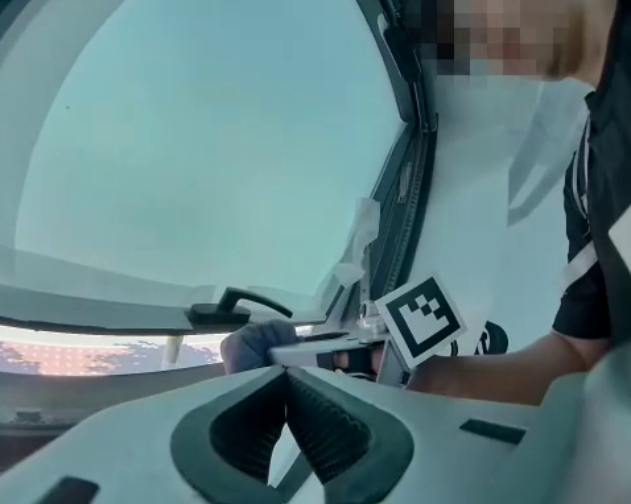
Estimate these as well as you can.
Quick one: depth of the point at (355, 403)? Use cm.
Approx. 6.7 cm
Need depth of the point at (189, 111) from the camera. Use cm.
Approx. 18.3 cm
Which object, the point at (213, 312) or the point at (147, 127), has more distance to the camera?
The point at (213, 312)
